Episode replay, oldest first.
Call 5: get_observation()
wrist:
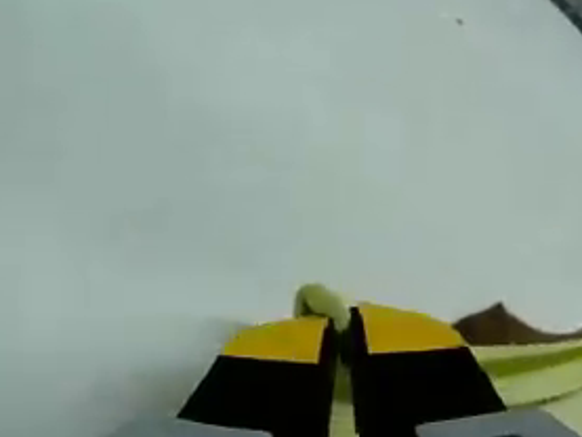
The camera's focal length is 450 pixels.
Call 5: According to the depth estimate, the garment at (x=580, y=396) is 21 cm from the camera.
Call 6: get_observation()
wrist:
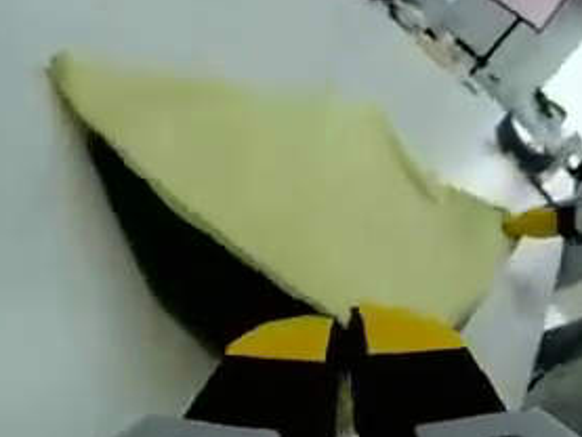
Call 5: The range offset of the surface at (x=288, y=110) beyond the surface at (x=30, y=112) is 7 cm.
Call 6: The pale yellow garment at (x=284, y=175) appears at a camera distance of 27 cm.
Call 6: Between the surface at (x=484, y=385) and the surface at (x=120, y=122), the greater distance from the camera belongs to the surface at (x=120, y=122).
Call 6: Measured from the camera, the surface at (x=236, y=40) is 39 cm away.
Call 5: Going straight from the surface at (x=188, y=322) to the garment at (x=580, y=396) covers 22 cm.
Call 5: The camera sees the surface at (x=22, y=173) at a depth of 13 cm.
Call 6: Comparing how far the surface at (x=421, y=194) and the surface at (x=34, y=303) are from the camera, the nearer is the surface at (x=34, y=303).
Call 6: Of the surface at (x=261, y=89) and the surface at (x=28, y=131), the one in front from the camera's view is the surface at (x=28, y=131).
